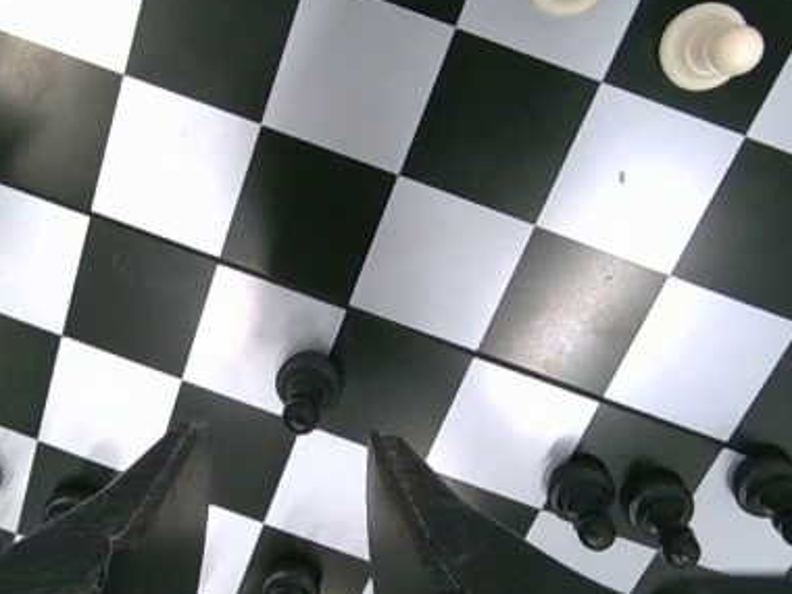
Would a gripper starting at the right edge of the image have less or more risk of hitting the small black-and-white checked chessboard seen at [219, 151] than one at the left edge? Less.
Would you need to subtract from the small black-and-white checked chessboard seen at [219, 151]'s x-coordinate to reach the centre's x? No.
